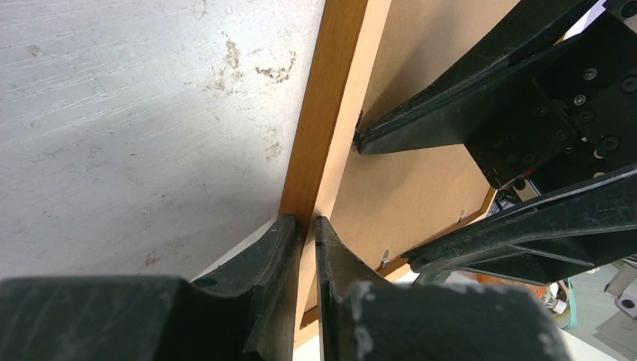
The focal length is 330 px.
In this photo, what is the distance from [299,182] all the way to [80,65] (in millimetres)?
88

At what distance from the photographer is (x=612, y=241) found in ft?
0.431

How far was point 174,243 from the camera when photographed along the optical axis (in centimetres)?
11.9

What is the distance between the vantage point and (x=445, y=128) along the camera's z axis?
0.553ft

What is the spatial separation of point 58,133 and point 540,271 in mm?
196

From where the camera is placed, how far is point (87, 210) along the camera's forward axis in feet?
0.304

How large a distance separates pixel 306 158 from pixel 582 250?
12.6cm

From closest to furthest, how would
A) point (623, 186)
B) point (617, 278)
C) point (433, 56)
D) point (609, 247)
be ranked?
point (623, 186) < point (609, 247) < point (433, 56) < point (617, 278)

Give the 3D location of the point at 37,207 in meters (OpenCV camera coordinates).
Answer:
(-0.072, 0.006, 0.083)

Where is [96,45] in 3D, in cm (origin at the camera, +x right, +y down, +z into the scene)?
(-5.4, -3.4, 7.9)

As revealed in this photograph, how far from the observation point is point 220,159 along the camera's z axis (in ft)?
0.394

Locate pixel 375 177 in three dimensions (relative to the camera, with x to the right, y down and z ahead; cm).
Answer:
(3.5, -0.4, 19.4)

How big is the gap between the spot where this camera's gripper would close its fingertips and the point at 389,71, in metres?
0.083

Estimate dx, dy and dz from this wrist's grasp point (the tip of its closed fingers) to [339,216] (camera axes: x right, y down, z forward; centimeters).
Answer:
(1.8, 0.1, 3.1)

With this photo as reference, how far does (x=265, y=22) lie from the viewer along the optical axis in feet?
0.365

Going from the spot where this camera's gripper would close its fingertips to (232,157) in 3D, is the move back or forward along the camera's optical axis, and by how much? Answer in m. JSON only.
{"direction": "back", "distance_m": 0.026}

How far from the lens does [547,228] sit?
0.377 ft

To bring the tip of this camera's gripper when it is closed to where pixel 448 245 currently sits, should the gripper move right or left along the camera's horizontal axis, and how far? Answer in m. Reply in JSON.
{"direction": "right", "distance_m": 0.057}

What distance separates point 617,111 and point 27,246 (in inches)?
8.31

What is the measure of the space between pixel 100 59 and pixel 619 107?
0.609 ft

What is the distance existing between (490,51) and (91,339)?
0.165m

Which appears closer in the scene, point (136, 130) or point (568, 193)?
point (136, 130)

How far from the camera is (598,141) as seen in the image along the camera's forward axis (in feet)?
0.454

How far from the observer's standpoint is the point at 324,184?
0.142 m

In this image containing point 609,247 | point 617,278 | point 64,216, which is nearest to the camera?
point 64,216

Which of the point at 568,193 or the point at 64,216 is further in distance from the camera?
the point at 568,193
